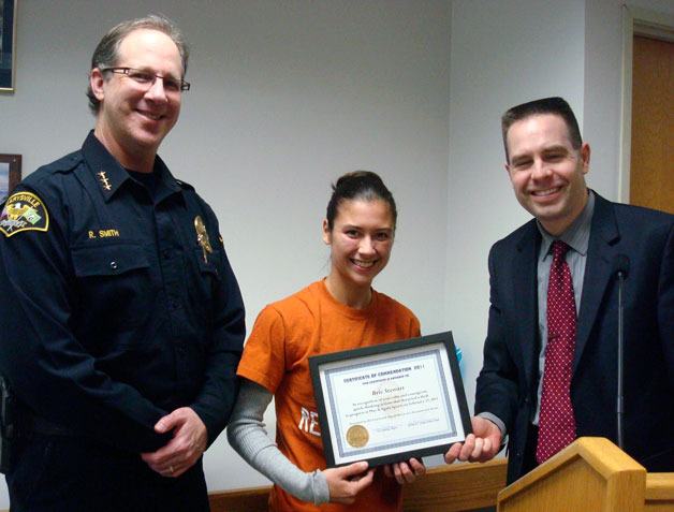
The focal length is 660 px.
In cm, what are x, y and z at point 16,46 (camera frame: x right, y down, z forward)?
(-125, -82, 258)

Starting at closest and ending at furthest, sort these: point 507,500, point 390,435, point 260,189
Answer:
1. point 507,500
2. point 390,435
3. point 260,189

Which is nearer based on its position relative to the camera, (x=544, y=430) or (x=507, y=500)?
(x=507, y=500)

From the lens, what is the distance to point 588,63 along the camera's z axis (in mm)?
2527

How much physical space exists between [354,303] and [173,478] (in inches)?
23.5

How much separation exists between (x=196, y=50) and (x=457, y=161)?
1.35m

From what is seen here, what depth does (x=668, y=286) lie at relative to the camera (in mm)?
1466

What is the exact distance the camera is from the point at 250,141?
116 inches

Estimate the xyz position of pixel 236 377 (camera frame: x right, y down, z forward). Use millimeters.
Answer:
(-241, 291, 1586)

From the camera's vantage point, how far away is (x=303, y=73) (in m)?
3.03

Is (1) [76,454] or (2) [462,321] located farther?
(2) [462,321]

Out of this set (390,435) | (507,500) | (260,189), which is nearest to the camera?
(507,500)

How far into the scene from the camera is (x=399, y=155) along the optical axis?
10.6ft

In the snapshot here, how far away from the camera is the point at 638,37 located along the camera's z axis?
2.70 meters

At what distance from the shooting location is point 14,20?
101 inches

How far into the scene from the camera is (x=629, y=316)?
1478 mm

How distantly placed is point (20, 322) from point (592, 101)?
2.15m

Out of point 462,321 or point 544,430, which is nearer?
point 544,430

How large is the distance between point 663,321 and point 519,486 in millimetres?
544

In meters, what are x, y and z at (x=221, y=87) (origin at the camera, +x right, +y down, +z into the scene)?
(-0.51, -0.74, 2.89)

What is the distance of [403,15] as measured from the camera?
323 centimetres

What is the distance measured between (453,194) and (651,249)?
1.85m

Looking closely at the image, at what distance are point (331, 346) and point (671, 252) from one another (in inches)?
31.9
